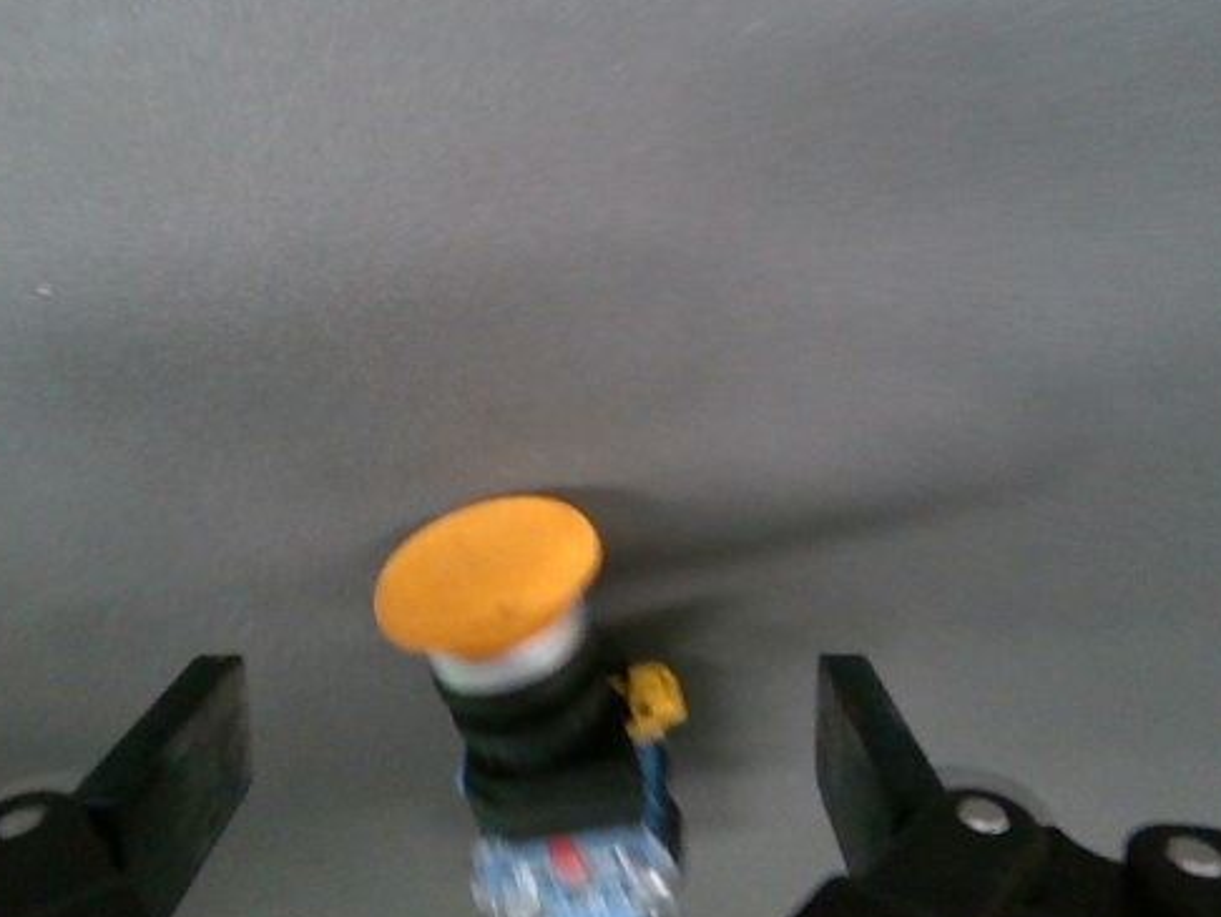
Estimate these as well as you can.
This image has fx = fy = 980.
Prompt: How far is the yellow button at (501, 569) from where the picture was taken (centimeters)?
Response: 16.8 centimeters

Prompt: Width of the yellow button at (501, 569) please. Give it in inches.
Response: 1.6 inches

